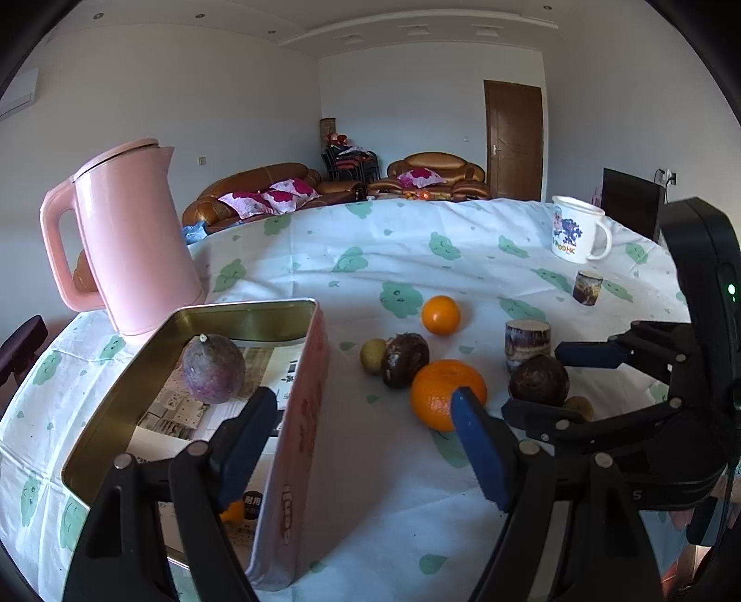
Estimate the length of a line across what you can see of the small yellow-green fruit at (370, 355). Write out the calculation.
Real size ≈ 2.7 cm
Edges: (367, 373), (375, 338)
Size in pixels = √((375 − 367)² + (373 − 338)²) = 36 px
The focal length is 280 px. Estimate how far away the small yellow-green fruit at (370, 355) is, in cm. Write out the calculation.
Distance from the camera = focal length × real size ÷ size in pixels = 280 × 2.7 ÷ 36 = 21.0 cm
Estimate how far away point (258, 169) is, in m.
2.698
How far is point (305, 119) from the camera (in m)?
3.461
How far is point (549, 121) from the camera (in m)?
2.664
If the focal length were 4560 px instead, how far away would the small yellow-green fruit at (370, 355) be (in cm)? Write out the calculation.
Distance from the camera = focal length × real size ÷ size in pixels = 4560 × 2.7 ÷ 36 = 342.0 cm
